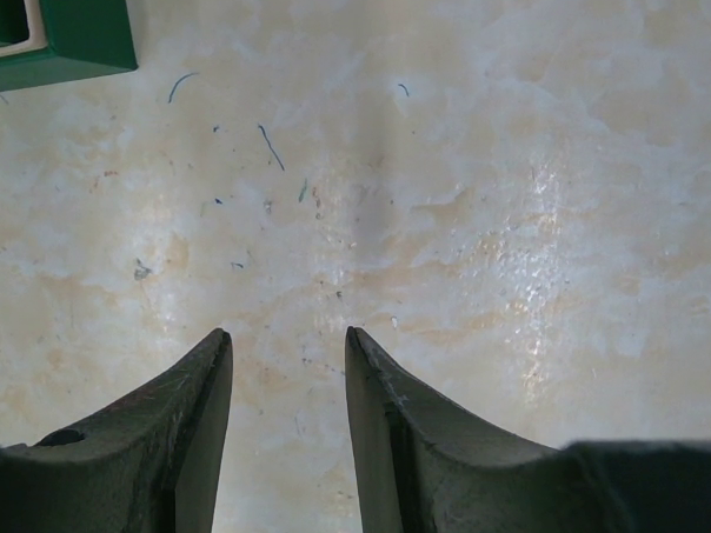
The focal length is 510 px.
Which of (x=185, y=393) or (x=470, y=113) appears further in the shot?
(x=470, y=113)

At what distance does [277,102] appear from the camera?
0.24 meters

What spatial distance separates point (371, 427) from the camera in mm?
97

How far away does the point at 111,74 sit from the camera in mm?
243

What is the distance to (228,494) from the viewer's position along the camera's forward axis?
29.8 cm

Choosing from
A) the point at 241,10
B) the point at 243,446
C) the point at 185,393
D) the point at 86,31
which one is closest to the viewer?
the point at 185,393

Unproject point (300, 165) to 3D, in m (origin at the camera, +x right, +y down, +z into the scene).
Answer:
(-0.027, -0.048, 0.242)

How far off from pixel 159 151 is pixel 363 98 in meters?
0.11

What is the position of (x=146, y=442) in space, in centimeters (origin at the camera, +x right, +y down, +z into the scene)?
(-2.9, 2.4, 6.7)

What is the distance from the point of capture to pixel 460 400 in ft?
0.86

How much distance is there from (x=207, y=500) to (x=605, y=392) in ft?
0.68

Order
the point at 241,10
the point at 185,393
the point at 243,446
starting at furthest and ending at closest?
the point at 243,446, the point at 241,10, the point at 185,393

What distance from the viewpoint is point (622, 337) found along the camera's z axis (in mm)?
242

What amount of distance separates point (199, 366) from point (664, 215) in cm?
20.7

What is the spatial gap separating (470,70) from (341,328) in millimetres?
134

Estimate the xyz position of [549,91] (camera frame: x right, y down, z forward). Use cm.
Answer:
(8.0, -7.3, 22.0)

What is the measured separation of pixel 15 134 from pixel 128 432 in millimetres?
259

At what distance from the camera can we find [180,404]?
8.6 centimetres

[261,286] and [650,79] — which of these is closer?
[650,79]

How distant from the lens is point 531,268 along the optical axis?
24.0 centimetres

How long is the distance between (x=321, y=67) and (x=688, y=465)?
22.3 centimetres

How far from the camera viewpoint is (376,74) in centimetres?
22.7

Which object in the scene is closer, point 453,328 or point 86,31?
point 86,31
